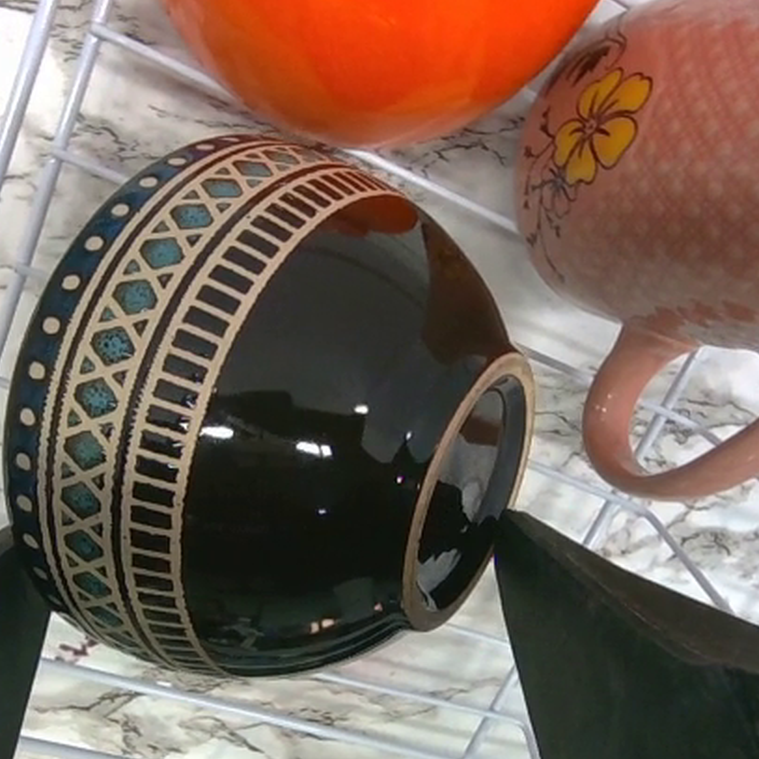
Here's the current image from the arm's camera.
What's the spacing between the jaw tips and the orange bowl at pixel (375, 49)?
9.6 centimetres
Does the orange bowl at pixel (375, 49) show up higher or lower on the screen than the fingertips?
higher
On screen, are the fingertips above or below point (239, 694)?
above
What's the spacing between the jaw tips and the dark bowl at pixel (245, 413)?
5.3 centimetres
